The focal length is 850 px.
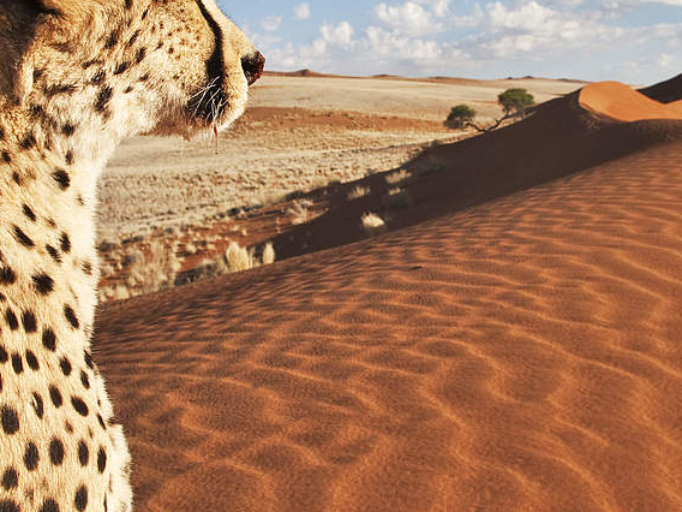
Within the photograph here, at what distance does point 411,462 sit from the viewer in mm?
3673

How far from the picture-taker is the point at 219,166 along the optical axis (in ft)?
106

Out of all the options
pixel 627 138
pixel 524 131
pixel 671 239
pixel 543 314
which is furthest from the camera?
pixel 524 131

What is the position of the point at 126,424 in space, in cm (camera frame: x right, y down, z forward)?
(-108, 84, 433)

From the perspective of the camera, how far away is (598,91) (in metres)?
21.0

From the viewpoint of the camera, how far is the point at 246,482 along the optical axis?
363 cm

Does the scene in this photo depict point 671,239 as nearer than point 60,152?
No

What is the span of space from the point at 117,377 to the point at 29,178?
330 centimetres

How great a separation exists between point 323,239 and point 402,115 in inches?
1961

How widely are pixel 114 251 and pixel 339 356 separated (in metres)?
12.5

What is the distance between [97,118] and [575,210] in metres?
6.87

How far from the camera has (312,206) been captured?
61.4ft

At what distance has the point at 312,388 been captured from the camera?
14.8 feet

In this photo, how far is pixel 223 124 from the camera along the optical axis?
2.41 meters

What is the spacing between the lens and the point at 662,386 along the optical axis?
429 centimetres

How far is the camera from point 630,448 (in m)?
3.73

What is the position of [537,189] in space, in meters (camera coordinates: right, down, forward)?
(2.47, -0.85, 10.67)

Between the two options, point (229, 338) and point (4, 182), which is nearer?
point (4, 182)

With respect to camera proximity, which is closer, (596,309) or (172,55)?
(172,55)

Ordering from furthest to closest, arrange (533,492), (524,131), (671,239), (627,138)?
1. (524,131)
2. (627,138)
3. (671,239)
4. (533,492)

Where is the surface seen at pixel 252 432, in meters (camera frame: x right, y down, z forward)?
(-0.42, 0.83, 4.06)

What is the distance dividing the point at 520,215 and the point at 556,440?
4.98 m

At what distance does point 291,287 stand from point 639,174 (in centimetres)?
518
